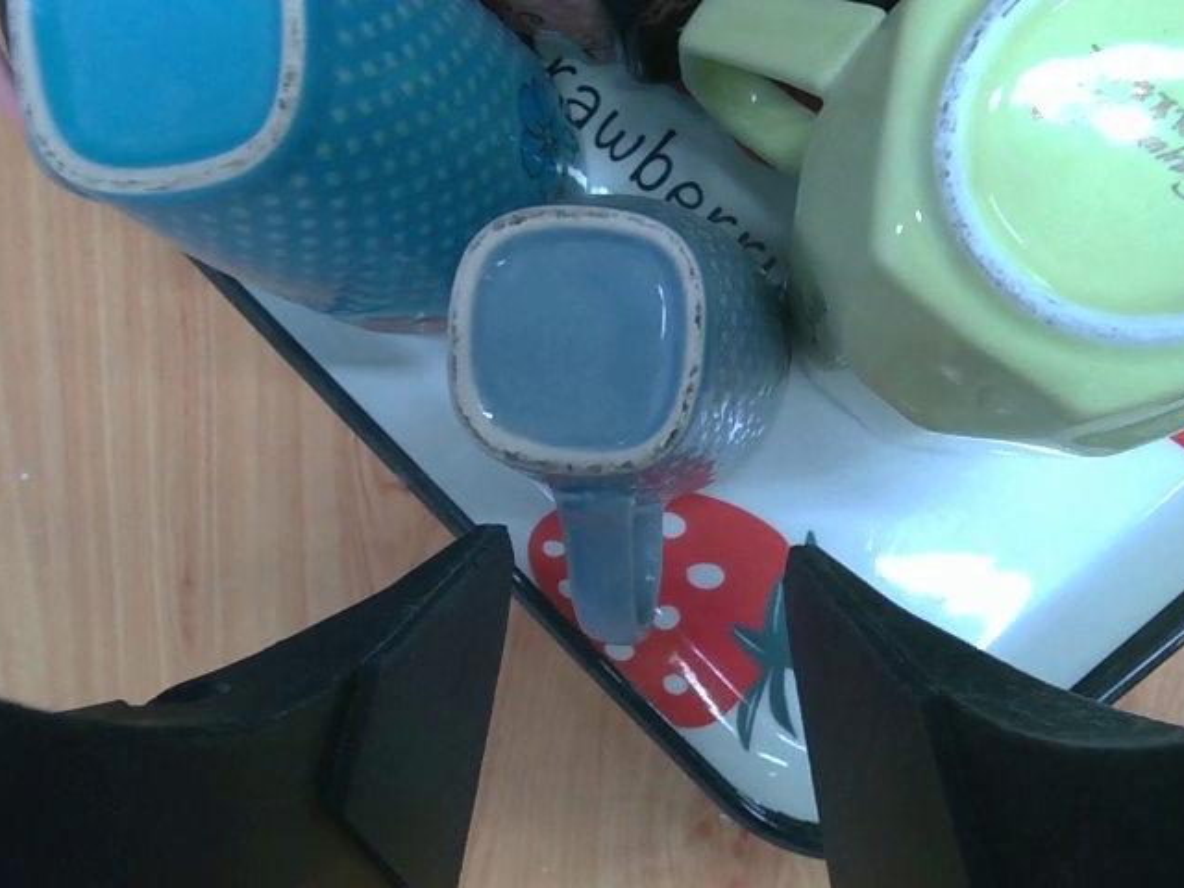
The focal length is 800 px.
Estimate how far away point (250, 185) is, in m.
0.12
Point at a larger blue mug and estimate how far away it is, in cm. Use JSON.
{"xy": [217, 111], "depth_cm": 11.7}
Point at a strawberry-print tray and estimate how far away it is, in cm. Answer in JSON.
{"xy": [957, 557], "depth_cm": 20.3}
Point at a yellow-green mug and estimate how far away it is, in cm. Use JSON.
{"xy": [1105, 222], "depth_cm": 9.2}
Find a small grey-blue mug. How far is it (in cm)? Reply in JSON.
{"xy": [578, 333], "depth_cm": 12.7}
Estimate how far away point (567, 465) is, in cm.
12.9
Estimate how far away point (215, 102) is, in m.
0.12
